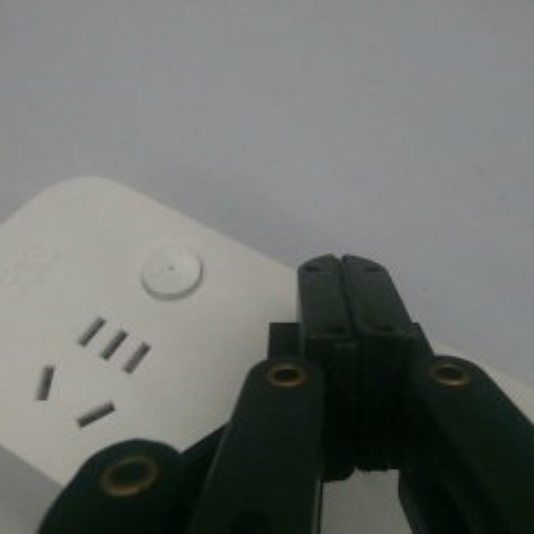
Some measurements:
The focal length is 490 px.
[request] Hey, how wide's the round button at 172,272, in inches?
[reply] 0.6 in.
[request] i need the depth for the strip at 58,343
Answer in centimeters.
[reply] 10.7 cm.
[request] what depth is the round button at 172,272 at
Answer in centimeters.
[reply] 11.7 cm.
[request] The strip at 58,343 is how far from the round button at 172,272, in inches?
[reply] 1.2 in.
